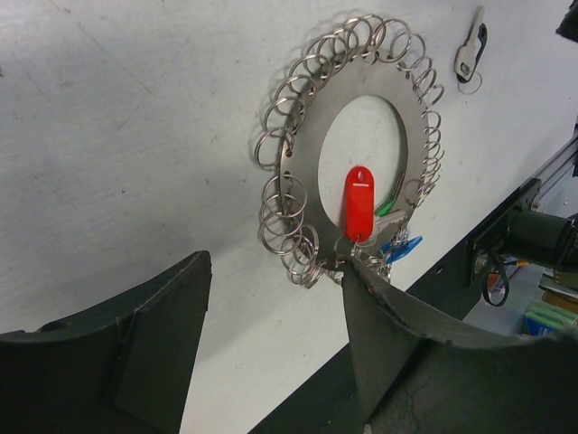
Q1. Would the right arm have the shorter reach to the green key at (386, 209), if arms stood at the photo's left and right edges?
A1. Yes.

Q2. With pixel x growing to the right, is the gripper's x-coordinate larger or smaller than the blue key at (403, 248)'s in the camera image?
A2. Smaller.

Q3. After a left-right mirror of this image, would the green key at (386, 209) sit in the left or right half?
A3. Left.

